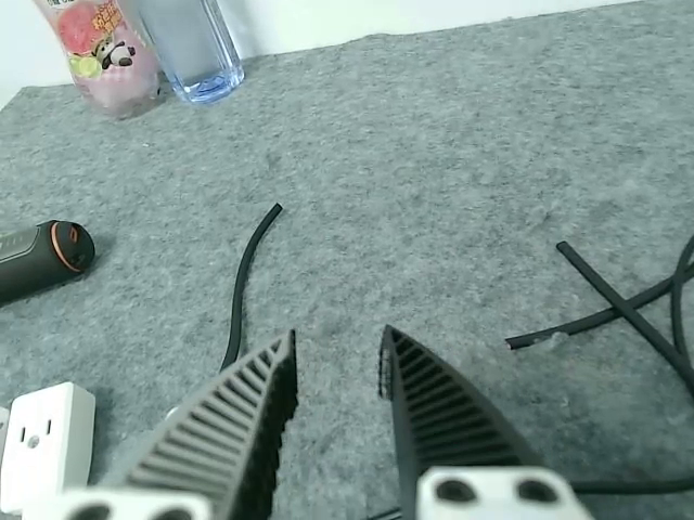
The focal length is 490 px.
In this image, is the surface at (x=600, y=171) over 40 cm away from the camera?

no

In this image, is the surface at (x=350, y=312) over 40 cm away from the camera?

no

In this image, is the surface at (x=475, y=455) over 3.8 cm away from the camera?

yes

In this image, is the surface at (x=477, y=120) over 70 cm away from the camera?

no

